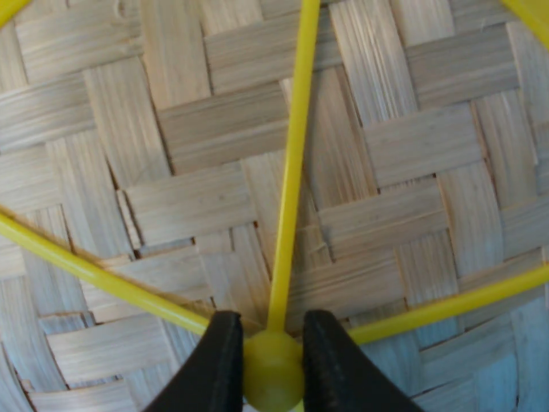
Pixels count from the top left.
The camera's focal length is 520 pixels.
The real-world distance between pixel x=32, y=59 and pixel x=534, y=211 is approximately 12cm.
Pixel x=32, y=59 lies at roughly 11cm from the camera.
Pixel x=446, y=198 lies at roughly 12cm from the camera.
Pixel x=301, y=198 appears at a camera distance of 12cm.
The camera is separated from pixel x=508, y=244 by 12cm.
